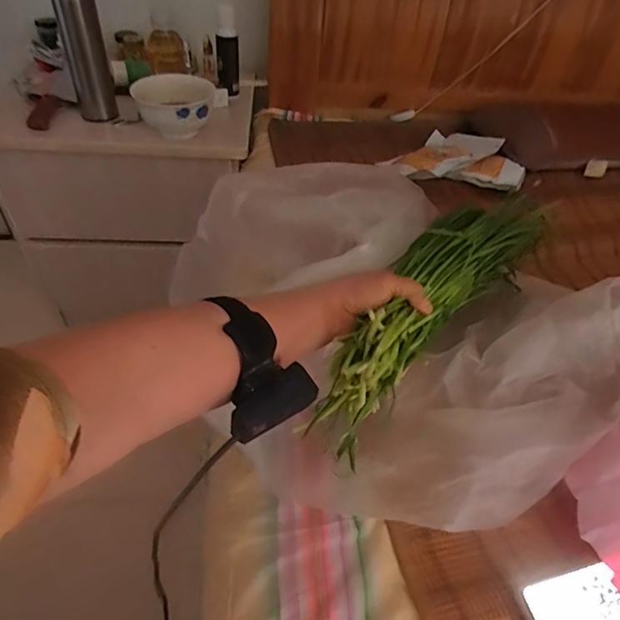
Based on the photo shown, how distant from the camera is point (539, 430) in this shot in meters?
0.429

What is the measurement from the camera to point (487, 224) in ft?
1.684

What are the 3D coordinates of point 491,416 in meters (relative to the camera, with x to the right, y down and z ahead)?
(0.171, 0.100, 0.443)

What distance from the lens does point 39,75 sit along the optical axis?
2.377 ft

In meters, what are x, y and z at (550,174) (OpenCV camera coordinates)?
(0.462, -0.260, 0.901)

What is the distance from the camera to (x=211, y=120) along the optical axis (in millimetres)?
823

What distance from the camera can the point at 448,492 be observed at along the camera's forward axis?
396mm

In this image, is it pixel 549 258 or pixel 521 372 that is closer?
pixel 521 372

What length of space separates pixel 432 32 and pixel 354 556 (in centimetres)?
90.5

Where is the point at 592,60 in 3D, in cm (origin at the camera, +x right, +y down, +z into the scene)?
(56.9, -50.2, 94.3)

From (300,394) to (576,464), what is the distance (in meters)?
0.285

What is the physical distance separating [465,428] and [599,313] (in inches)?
7.15

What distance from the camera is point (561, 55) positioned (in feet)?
3.088

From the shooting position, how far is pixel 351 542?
0.430 m

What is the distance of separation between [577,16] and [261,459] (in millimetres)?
1004

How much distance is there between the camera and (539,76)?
3.169 feet

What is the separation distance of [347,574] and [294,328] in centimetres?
22.2

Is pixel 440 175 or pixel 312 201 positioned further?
pixel 440 175

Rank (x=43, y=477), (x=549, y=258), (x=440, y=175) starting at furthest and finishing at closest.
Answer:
(x=440, y=175) → (x=549, y=258) → (x=43, y=477)

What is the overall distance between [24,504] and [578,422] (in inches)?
17.55

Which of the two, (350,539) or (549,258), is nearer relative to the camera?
(350,539)

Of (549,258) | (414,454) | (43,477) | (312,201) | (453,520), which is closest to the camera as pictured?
(43,477)

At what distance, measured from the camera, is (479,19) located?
0.893 metres
